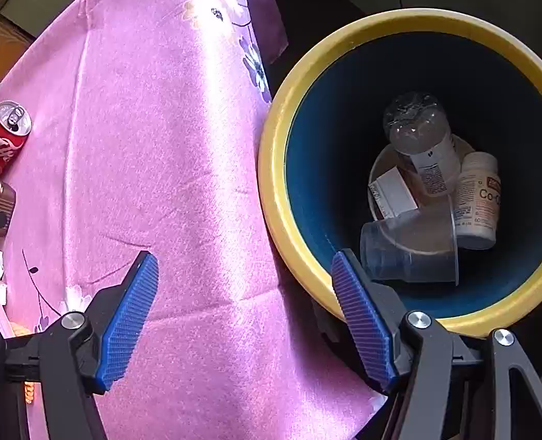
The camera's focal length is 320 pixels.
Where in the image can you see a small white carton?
(x=391, y=192)
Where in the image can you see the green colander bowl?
no green colander bowl in view
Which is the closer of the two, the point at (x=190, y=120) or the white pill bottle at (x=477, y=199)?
the point at (x=190, y=120)
